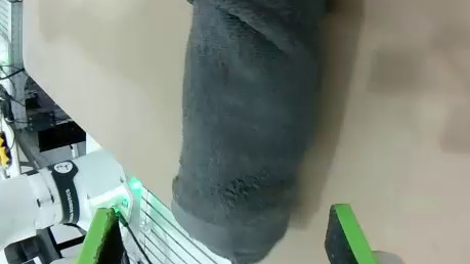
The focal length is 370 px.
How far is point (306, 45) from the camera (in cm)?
18.6
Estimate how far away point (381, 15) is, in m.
0.193
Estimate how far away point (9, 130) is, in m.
1.592
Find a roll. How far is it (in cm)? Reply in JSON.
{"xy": [250, 89], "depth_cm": 18.8}
